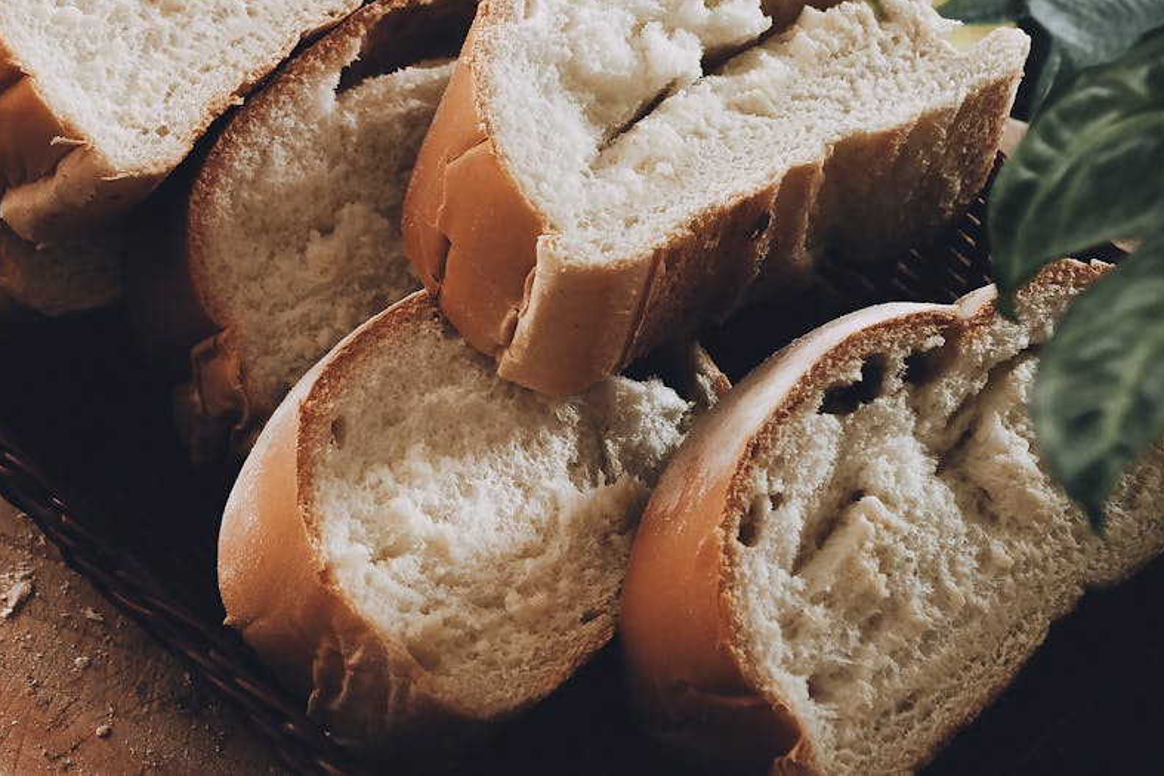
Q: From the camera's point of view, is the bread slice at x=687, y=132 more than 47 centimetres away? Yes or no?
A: No
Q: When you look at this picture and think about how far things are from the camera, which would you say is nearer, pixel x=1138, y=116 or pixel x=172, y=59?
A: Pixel x=1138, y=116
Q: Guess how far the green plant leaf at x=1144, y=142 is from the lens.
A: ~27.6 centimetres
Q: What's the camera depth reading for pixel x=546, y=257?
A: ~35.8 centimetres
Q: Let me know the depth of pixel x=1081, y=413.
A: ~26.4 centimetres
